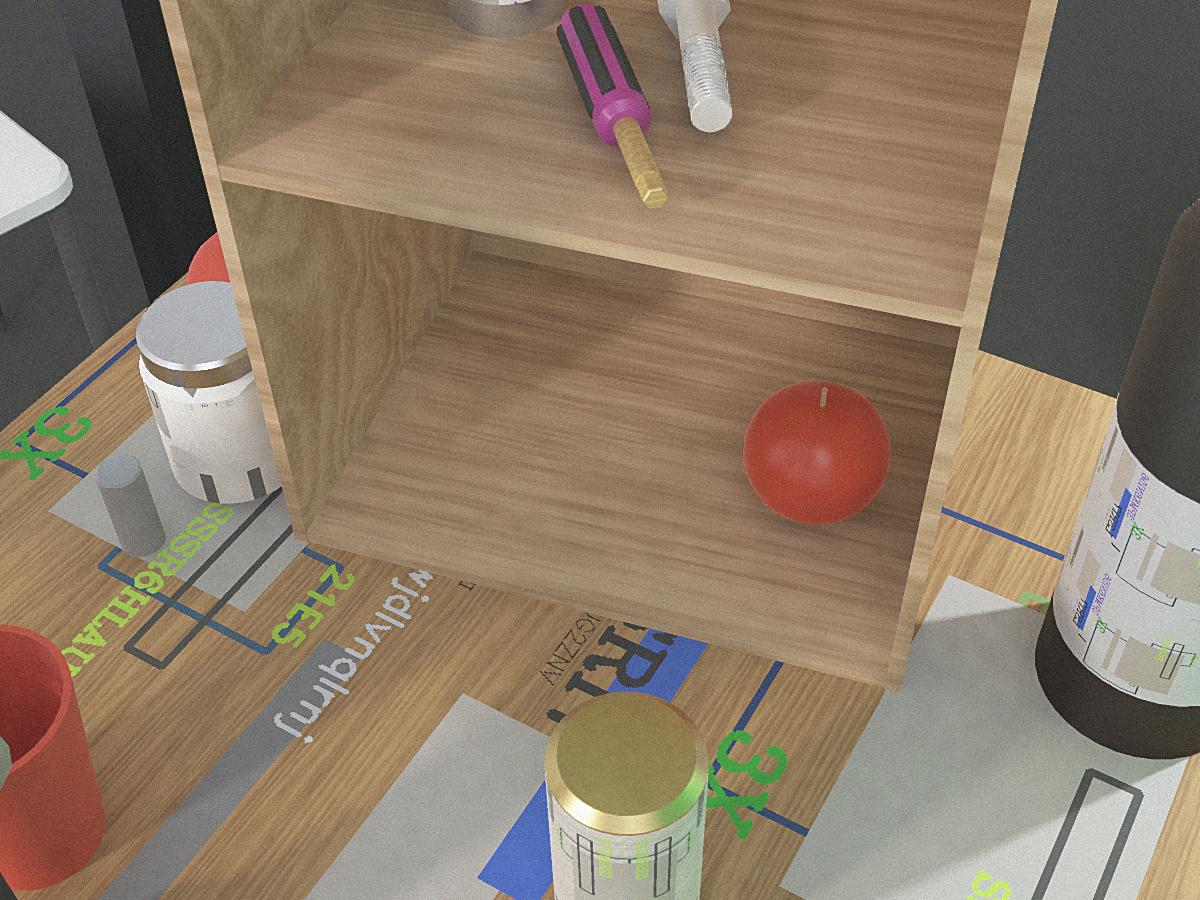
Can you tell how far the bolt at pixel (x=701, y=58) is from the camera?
Around 57.3 cm
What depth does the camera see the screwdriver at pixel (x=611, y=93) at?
Around 55.6 cm
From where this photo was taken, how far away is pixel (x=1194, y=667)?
Around 58.9 cm
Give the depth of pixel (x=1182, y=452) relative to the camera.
Around 52.2 cm
